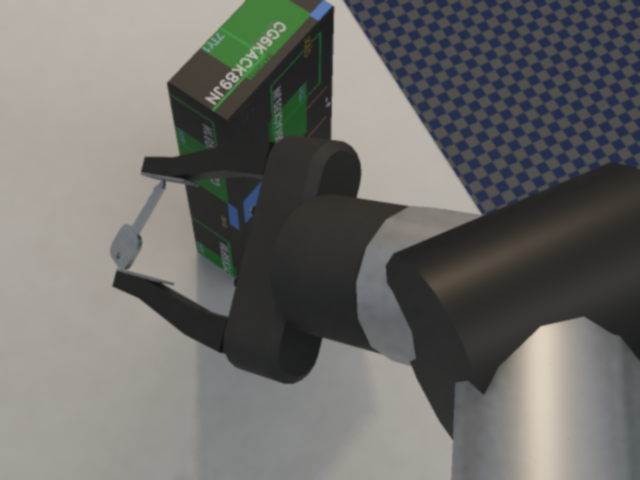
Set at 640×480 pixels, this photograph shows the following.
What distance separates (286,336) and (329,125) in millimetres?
246

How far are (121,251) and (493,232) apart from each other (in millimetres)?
285

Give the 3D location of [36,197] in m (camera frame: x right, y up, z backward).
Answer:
(-0.189, 0.028, -0.854)

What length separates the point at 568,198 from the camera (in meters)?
0.466

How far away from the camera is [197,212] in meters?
0.779

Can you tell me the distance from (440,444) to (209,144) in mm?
238

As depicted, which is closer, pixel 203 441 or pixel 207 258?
pixel 203 441

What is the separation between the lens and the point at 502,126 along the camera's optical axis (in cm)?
166.5

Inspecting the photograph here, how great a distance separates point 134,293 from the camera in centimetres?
66.5

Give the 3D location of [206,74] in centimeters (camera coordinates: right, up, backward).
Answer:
(-5.9, 8.6, -66.3)

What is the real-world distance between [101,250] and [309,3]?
0.802 ft

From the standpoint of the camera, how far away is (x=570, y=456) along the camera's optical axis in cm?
40.4

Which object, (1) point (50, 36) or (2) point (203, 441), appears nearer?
(2) point (203, 441)

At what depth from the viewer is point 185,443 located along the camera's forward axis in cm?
77.7

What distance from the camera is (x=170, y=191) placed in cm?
85.7

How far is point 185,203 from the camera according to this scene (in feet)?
2.798

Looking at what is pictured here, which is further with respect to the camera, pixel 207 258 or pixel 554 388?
pixel 207 258
